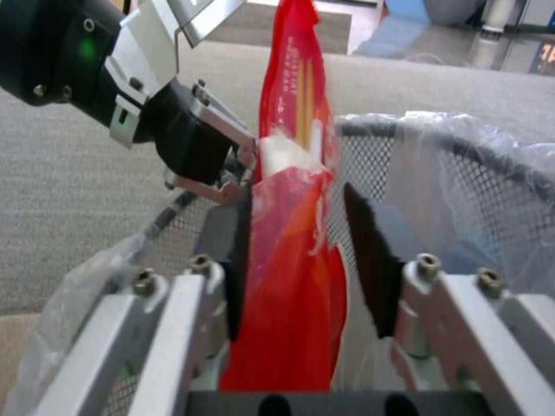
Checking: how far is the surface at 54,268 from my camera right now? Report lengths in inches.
Roughly 25.9 in.

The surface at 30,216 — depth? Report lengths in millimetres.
It's roughly 754 mm from the lens.

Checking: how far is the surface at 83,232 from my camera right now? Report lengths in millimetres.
The camera is 736 mm from the surface at 83,232.

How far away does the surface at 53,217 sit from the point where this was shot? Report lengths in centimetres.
Its depth is about 75.9 cm.

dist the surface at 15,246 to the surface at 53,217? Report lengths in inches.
approx 3.8 in

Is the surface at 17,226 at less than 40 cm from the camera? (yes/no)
No

